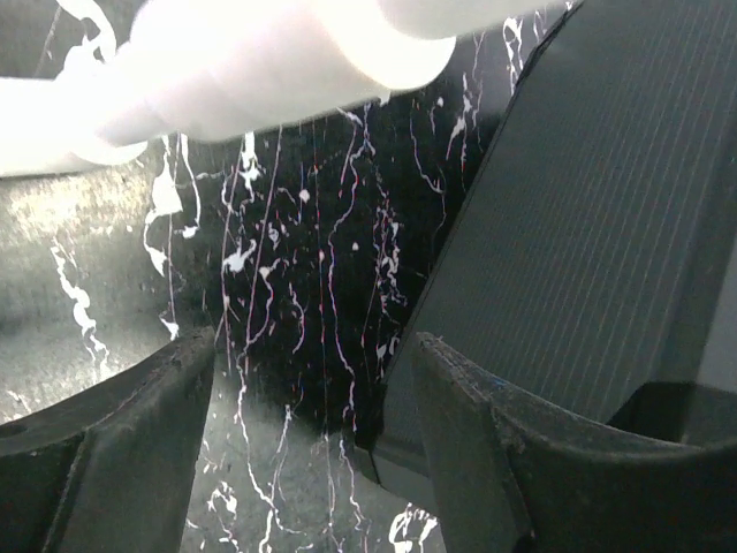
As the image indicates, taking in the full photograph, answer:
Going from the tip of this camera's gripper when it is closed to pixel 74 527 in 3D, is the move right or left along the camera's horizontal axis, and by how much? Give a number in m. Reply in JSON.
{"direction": "left", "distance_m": 0.021}

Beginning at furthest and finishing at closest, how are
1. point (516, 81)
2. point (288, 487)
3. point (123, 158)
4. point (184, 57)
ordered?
1. point (516, 81)
2. point (288, 487)
3. point (123, 158)
4. point (184, 57)

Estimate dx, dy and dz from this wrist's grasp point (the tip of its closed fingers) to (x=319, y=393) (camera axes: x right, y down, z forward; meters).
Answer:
(-0.012, 0.051, 0.149)

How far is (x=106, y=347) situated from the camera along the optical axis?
0.208m

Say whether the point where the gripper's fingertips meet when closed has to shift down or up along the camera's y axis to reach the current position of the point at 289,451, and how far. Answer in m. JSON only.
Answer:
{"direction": "down", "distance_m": 0.082}

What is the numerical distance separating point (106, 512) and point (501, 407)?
67mm

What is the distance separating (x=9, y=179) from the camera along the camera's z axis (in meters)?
0.178

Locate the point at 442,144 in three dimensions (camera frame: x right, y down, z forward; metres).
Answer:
(0.051, -0.093, 0.358)

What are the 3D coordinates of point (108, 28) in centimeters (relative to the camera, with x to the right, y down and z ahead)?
(-11.0, -10.5, 19.9)

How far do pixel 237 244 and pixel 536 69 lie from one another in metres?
0.274

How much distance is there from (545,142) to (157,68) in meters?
0.283

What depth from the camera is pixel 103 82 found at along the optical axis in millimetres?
129

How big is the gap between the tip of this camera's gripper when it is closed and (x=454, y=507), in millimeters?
63

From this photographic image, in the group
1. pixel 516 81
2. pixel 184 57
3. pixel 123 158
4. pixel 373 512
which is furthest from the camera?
pixel 516 81

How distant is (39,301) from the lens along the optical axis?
0.620 feet

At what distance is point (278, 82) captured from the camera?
0.078 m

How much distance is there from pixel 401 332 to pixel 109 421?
284 millimetres

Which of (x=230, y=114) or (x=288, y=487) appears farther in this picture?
(x=288, y=487)

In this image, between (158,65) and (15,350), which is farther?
(15,350)

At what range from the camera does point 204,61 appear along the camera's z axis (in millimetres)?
84

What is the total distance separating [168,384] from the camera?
101mm

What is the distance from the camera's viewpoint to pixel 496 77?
398 millimetres

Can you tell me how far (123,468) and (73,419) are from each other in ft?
0.038

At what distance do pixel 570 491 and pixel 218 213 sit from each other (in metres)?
0.214

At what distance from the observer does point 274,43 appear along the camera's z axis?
7.2 cm

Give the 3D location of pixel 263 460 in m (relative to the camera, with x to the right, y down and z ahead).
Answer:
(-0.059, 0.103, 0.273)

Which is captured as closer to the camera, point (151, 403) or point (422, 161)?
point (151, 403)
